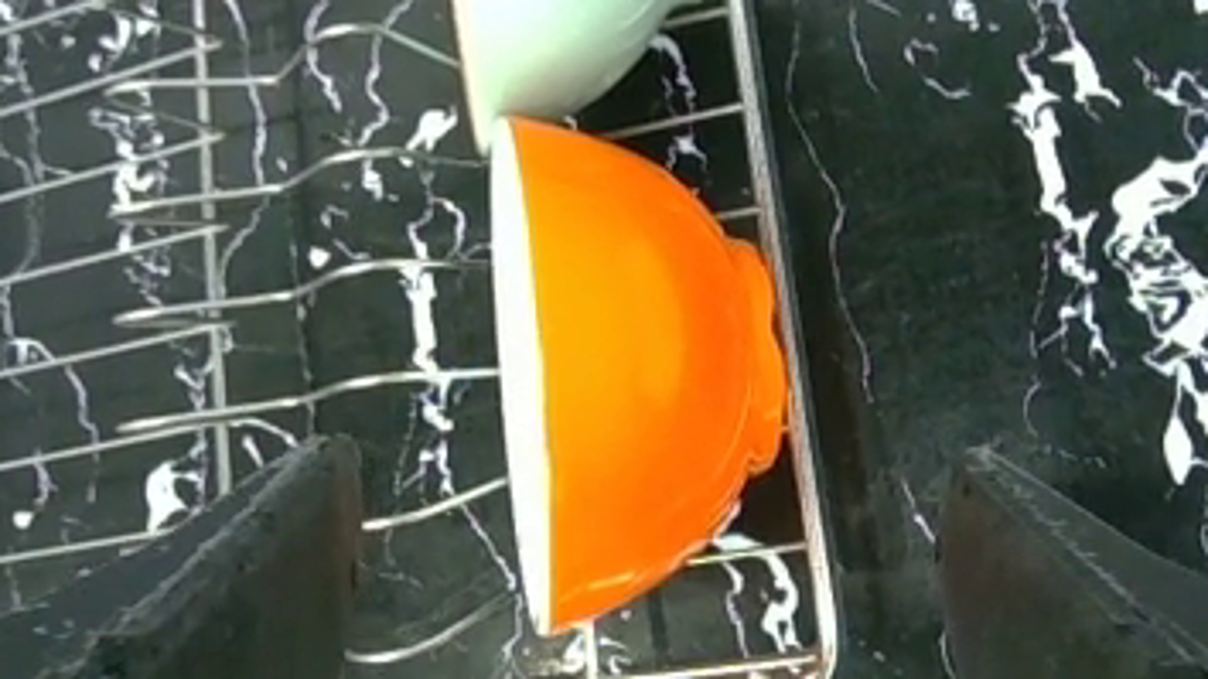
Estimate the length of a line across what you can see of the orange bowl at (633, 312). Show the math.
Physical span ≈ 9.4 cm
Opposite edges: (627, 153), (658, 582)
Span in the image = sqrt((658 - 627)^2 + (582 - 153)^2) = 430 px
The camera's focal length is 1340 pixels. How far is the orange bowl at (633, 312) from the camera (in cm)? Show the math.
Distance = focal length * physical span / span in the image = 1340 * 9.4 / 430 = 29.3 cm
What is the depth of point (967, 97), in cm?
37.5
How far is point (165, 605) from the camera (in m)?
0.098
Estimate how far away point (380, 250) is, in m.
0.423
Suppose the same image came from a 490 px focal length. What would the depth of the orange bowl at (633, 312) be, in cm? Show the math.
Distance = focal length * physical span / span in the image = 490 * 9.4 / 430 = 10.7 cm
